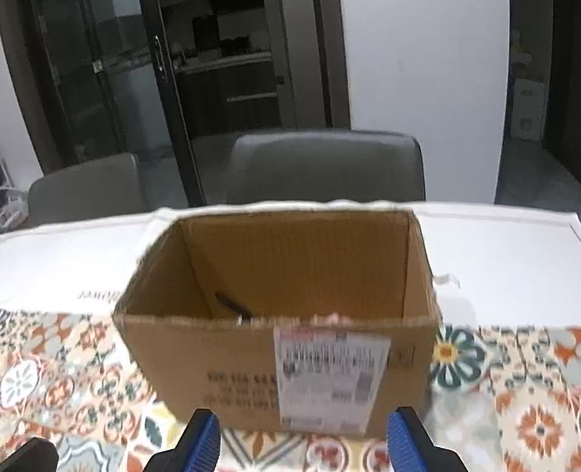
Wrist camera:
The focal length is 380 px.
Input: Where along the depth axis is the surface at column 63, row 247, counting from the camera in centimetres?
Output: 71.6 cm
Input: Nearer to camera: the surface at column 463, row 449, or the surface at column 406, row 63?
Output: the surface at column 463, row 449
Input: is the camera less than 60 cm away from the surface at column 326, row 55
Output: no
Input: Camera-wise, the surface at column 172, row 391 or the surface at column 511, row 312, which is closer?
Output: the surface at column 172, row 391
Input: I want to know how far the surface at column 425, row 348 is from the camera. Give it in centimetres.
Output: 22.4 cm
